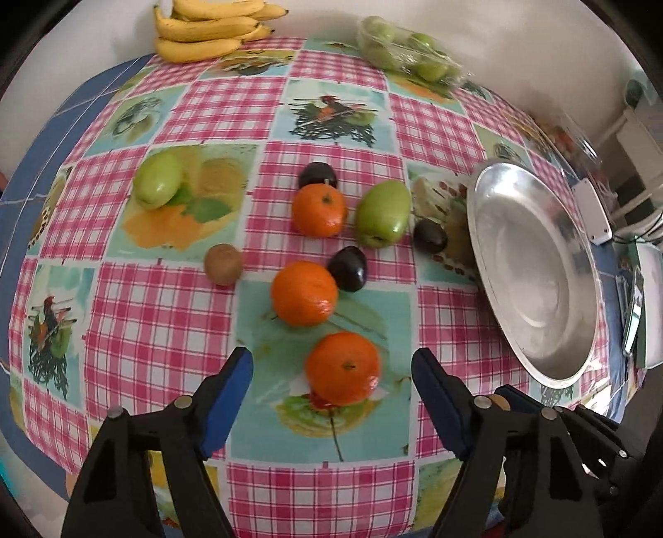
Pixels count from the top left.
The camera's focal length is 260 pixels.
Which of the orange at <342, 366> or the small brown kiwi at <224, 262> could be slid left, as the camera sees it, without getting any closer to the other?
the small brown kiwi

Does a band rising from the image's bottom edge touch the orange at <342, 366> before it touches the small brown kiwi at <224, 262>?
yes

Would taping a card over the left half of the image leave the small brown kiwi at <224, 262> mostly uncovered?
no

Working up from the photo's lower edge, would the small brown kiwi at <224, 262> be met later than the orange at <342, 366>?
yes

